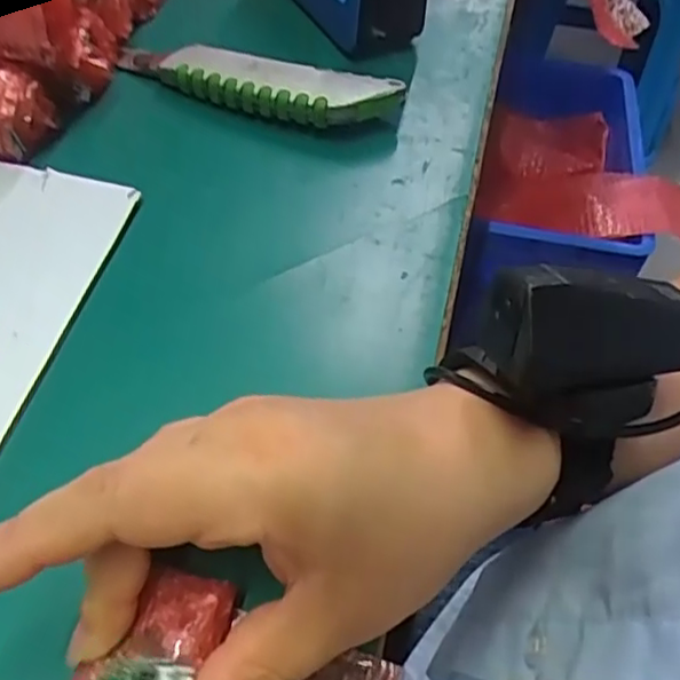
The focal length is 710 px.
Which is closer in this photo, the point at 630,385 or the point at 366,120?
the point at 630,385

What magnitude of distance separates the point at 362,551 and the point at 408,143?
0.247 metres

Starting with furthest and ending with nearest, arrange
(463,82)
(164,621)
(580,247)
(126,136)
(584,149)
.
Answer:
(584,149)
(580,247)
(463,82)
(126,136)
(164,621)

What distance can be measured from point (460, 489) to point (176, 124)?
0.838 feet

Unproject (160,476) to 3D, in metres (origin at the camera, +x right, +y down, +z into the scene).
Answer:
(-0.044, 0.033, 0.172)

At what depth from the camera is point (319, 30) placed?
432mm

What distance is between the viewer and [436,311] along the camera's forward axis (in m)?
0.301

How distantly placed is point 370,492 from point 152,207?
0.707ft

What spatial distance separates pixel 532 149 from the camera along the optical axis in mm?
1072

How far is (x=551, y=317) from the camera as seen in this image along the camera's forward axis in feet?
0.621

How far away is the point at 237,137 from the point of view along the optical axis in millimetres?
361

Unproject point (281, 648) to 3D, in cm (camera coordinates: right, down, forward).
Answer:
(-1.6, 8.2, 18.9)

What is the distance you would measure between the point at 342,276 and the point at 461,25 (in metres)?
0.232

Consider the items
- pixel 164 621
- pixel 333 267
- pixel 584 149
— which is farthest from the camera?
pixel 584 149

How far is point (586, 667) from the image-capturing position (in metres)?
0.208

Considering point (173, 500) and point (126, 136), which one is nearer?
point (173, 500)

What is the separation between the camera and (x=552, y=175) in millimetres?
1048

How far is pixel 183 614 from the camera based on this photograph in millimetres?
203

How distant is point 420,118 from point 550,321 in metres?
0.225

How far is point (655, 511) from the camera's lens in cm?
20.2

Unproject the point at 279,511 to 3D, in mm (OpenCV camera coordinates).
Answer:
(-15, 43, 177)

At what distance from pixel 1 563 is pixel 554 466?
152 millimetres

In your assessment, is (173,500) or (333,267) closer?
(173,500)
